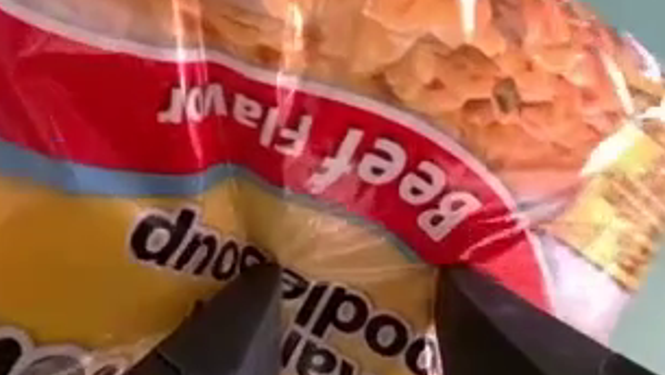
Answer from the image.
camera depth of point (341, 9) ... 88 mm
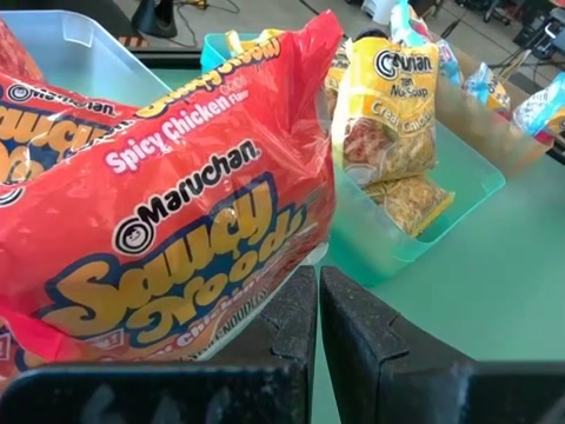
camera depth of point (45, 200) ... 90 mm
